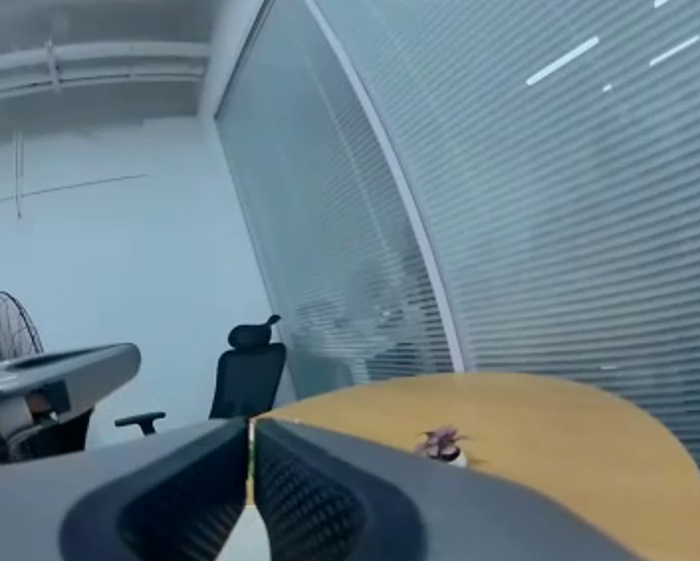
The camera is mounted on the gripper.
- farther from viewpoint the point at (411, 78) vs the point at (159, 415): The point at (159, 415).
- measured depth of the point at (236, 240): 1.78 m.
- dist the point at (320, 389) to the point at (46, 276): 1.65 m.
